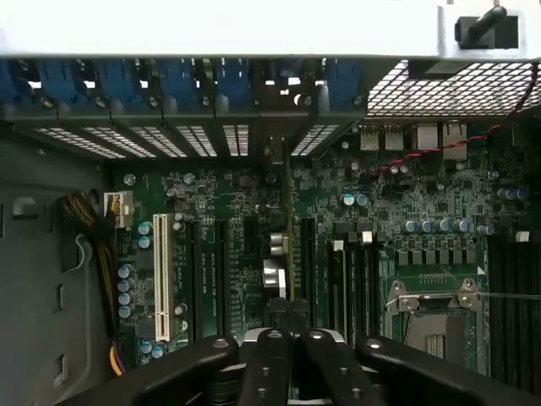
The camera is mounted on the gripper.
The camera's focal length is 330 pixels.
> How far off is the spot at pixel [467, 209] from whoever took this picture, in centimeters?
Roughly 25.2 cm from the viewpoint.
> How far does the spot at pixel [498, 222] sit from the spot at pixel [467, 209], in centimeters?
They're about 2.6 cm apart.
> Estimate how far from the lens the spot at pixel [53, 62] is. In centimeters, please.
The camera is 11.3 cm from the spot at pixel [53, 62].
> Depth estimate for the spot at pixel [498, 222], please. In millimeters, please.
Around 251 mm.
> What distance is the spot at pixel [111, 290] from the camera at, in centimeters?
Around 22.5 cm.
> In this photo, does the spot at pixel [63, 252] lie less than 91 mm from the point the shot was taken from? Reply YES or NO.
NO
